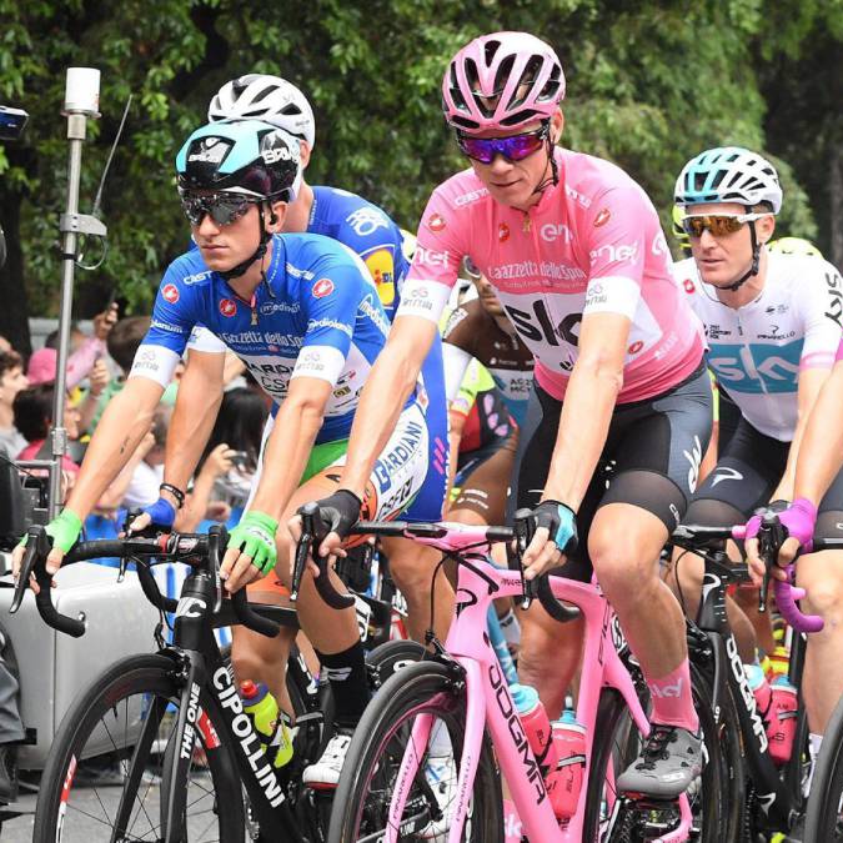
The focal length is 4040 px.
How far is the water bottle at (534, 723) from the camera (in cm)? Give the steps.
Edges: (517, 684), (545, 760)
Real size ≈ 22.0 cm
Apparent size = √((545 - 517)² + (760 - 684)²) = 81 px
Depth = focal length · real size / apparent size = 4040 · 22.0 / 81 = 1097.3 cm
